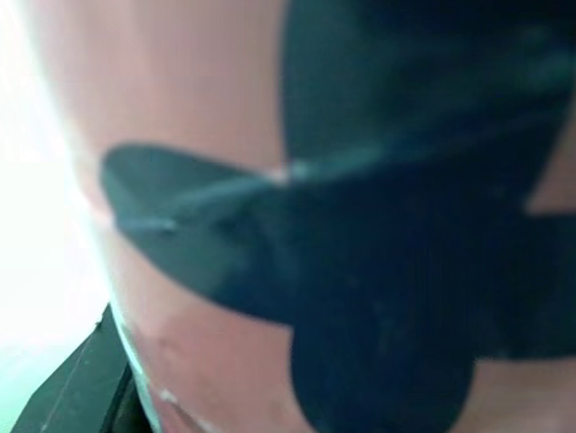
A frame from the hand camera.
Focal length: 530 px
Prompt: Can you tell how far the point at x=406, y=71 is from the camera?
Response: 37 mm

Prompt: Distance to the point at x=30, y=404 exceeds distance to the point at x=221, y=78 by how much?
Response: 23 mm

Prompt: Give me the range from the camera to the point at x=135, y=7.
Response: 41 mm

